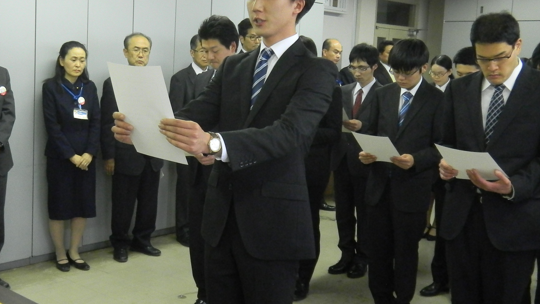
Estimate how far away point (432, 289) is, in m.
4.835
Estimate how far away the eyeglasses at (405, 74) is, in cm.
390.2
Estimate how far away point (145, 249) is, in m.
5.375
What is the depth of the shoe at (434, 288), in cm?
488.8
